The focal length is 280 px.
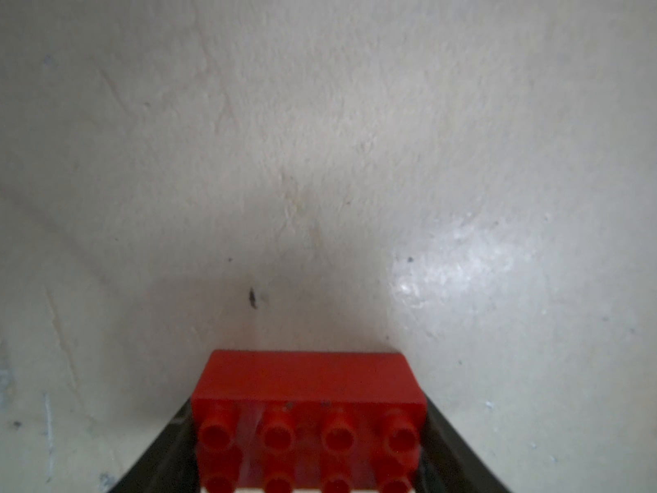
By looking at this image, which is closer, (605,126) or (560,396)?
(605,126)

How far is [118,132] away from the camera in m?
0.070

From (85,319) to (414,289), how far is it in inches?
4.16

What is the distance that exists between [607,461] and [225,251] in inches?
6.16

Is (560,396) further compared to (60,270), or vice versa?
(560,396)

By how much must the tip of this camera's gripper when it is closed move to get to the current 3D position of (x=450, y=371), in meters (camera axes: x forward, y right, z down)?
(0.004, 0.050, -0.009)

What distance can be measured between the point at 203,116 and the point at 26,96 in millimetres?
47

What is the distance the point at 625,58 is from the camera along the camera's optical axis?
0.250 ft

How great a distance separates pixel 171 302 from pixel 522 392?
0.400 feet

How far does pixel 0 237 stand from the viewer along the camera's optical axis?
2.92 inches

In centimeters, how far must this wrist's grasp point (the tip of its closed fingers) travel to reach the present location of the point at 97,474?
8.7

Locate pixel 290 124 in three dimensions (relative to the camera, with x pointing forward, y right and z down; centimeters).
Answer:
(7.3, -1.1, -3.1)

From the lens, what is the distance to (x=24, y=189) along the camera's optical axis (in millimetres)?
71

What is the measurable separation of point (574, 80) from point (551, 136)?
0.013 meters

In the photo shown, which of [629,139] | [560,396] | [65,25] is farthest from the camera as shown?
[560,396]

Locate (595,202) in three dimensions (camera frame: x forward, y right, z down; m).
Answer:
(0.086, 0.076, -0.012)

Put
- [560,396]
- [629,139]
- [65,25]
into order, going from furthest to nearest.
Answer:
[560,396] → [629,139] → [65,25]

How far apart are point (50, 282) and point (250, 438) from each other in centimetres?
7.6

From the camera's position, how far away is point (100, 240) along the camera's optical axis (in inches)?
3.04

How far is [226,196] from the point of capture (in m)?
0.077

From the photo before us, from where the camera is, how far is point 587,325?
0.098m

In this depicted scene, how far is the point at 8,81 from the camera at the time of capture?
0.209 ft

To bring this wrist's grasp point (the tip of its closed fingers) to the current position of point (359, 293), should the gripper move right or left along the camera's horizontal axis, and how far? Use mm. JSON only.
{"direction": "right", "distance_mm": 19}

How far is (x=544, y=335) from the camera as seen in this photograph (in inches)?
3.84

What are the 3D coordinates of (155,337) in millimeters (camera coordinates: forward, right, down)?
(87, -57, 28)

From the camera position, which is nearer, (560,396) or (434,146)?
(434,146)

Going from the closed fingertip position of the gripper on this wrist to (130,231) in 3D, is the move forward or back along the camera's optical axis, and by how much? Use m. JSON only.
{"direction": "back", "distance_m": 0.018}
